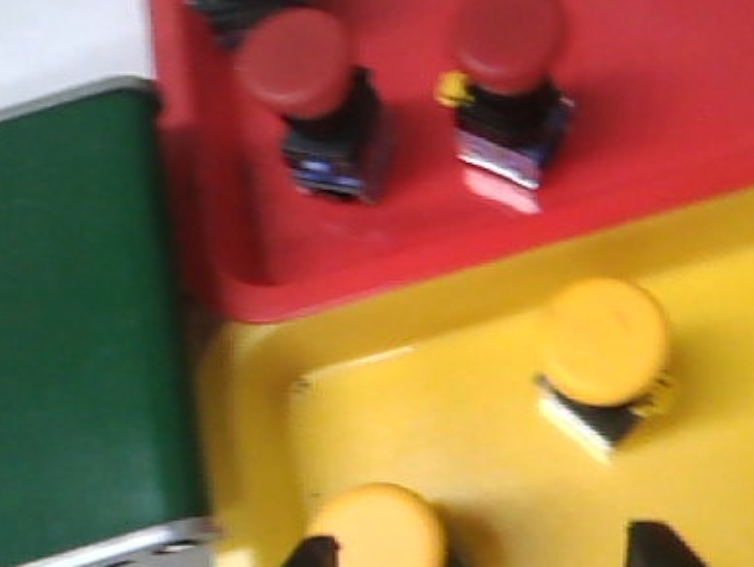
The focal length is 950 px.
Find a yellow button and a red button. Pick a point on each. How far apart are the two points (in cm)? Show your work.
Yellow button: at (604, 328), depth ≈ 26.7 cm
Red button: at (509, 31), depth ≈ 29.7 cm
Offset in the image plane ≈ 9.6 cm
Depth offset = 29.7 - 26.7 = 3.0 cm
Distance = sqrt(offset in the image plane^2 + depth offset^2) = sqrt(9.6^2 + 3.0^2) = 10.1 cm
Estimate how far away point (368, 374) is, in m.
0.349
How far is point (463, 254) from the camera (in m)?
0.326
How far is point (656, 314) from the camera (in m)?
0.267
